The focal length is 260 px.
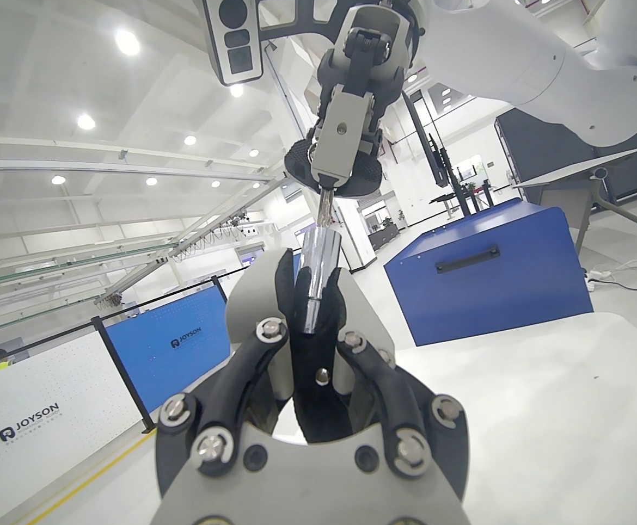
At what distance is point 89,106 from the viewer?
9.744 ft

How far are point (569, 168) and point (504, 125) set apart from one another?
55.46 inches

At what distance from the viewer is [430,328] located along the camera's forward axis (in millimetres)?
701

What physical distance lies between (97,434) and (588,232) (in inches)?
215.91

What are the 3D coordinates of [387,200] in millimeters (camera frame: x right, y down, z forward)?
(2048, -1828, 7794)

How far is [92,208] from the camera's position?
4444mm

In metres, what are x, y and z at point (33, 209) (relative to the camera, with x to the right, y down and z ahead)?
(-4.355, -0.833, 3.653)

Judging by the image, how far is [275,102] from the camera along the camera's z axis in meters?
4.584

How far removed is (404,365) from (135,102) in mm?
4384

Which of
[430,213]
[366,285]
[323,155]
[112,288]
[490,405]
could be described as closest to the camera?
[323,155]

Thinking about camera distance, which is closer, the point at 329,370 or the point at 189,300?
the point at 329,370

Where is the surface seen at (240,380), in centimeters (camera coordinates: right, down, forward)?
(-2.2, 3.3, 7.0)

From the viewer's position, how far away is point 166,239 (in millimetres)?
6090

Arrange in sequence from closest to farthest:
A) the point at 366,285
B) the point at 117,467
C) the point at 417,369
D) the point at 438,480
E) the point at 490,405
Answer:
1. the point at 438,480
2. the point at 490,405
3. the point at 417,369
4. the point at 117,467
5. the point at 366,285

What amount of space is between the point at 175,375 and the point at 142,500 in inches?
63.86

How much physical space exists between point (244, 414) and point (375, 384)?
0.037 m

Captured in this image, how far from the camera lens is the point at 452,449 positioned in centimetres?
6.3

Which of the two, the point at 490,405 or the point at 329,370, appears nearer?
the point at 329,370

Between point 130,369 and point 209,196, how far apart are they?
4.579 m

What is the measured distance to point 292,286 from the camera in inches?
4.59

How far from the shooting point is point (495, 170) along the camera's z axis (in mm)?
5710

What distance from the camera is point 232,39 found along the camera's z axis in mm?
171
